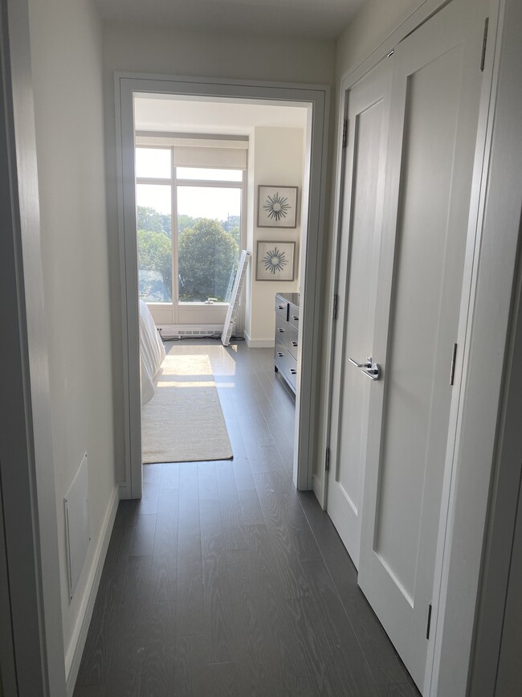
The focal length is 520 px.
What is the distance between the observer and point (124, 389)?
281 centimetres

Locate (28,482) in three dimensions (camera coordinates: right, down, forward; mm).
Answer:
(-516, 298, 1153)

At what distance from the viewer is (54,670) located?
1.32m

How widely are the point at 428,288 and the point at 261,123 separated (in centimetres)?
535

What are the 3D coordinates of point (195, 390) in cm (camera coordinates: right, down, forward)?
(-62, 40, 493)

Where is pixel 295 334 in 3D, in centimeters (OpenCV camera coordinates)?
(31, -12, 466)

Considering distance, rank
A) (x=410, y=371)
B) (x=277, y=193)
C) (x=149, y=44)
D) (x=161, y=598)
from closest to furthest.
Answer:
(x=410, y=371)
(x=161, y=598)
(x=149, y=44)
(x=277, y=193)

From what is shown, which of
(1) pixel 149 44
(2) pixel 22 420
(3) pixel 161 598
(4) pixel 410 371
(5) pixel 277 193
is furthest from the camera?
(5) pixel 277 193

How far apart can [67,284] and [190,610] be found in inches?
52.9

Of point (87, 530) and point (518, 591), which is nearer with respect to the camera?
point (518, 591)

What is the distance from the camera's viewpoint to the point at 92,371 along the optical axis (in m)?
2.18

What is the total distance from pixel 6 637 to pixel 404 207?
1.69 m

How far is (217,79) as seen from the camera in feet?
8.40

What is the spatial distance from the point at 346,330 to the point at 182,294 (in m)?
5.26

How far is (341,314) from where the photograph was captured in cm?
256

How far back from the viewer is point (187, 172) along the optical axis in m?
7.11

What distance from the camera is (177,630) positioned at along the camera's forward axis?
6.41 feet

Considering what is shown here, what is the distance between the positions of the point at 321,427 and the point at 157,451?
4.06 feet

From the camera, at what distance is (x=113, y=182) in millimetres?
2570

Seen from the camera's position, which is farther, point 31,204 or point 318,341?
point 318,341

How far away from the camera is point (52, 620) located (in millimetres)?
1297

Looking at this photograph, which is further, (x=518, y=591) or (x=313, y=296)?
(x=313, y=296)

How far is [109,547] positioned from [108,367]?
0.86 metres
